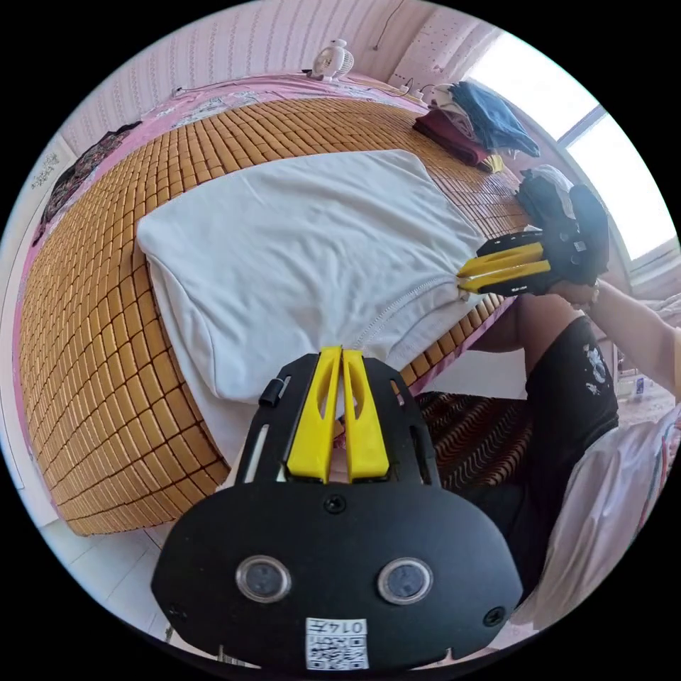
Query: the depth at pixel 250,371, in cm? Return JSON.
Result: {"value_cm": 18.0}
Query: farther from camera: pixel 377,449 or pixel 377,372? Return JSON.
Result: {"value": "pixel 377,372"}
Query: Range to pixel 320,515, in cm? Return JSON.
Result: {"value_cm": 4.2}
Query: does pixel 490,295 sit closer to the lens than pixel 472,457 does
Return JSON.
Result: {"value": true}
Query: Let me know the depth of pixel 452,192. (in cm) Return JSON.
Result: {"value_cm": 34.0}
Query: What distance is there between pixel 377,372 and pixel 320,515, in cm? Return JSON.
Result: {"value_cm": 7.1}
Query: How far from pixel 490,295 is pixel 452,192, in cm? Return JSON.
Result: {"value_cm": 27.0}
